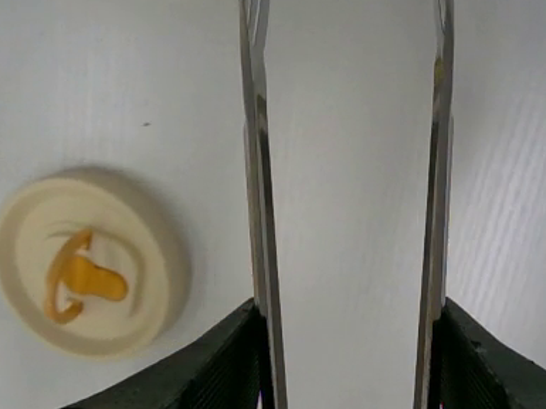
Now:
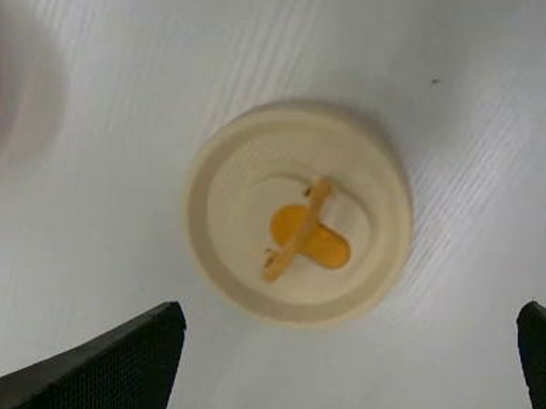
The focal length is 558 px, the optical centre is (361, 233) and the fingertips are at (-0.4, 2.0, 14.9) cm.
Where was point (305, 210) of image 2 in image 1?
[79, 258]
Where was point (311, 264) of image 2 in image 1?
[100, 301]
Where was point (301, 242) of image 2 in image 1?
[83, 284]
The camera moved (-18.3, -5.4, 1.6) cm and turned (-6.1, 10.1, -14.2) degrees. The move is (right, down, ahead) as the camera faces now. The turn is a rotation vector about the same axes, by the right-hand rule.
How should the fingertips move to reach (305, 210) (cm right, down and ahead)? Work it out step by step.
In image 1: (79, 258)
Lens distortion: small
With the camera's turn undone = (79, 258) rotated by (6.1, -10.1, 14.2) degrees = (-50, 106)
Shift in x = -50 − 305 = -355 px
Pixels from centre = -50 − 361 = -411 px
Depth = (focal length × move right − pixels from centre × move ahead) ÷ shift = (558 × (-18.3) − (-411) × 1.6) ÷ (-355) = (-10211.4 − (-657.6)) ÷ (-355) = -9553.8 ÷ (-355) = 26.9 cm
Right of the camera = (x − centre x) × depth ÷ focal length = (305 − 361) × 26.9 ÷ 558 = -2.7 cm
Down from the camera = (y − centre y) × depth ÷ focal length = (210 − 233) × 26.9 ÷ 558 = -1.1 cm
From the fingertips = (right, down, depth) − fingertips = (-2.7, -1.1, 26.9) − (-0.4, 2.0, 14.9) = (-2.3, -3.1, 12.0) cm
Is that point where the fingertips would close? no
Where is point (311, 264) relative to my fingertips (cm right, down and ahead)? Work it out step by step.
In image 1: (100, 301)
Lens distortion: small
With the camera's turn undone = (100, 301) rotated by (6.1, -10.1, 14.2) degrees = (-33, 160)
Shift in x = -33 − 311 = -344 px
Pixels from centre = -33 − 361 = -394 px
Depth = (focal length × move right − pixels from centre × move ahead) ÷ shift = (558 × (-18.3) − (-394) × 1.6) ÷ (-344) = (-10211.4 − (-630.4)) ÷ (-344) = -9581 ÷ (-344) = 27.9 cm
Right of the camera = (x − centre x) × depth ÷ focal length = (311 − 361) × 27.9 ÷ 558 = -2.5 cm
Down from the camera = (y − centre y) × depth ÷ focal length = (264 − 233) × 27.9 ÷ 558 = 1.6 cm
From the fingertips = (right, down, depth) − fingertips = (-2.5, 1.6, 27.9) − (-0.4, 2.0, 14.9) = (-2.1, -0.4, 13.0) cm
Is that point where the fingertips would close? no
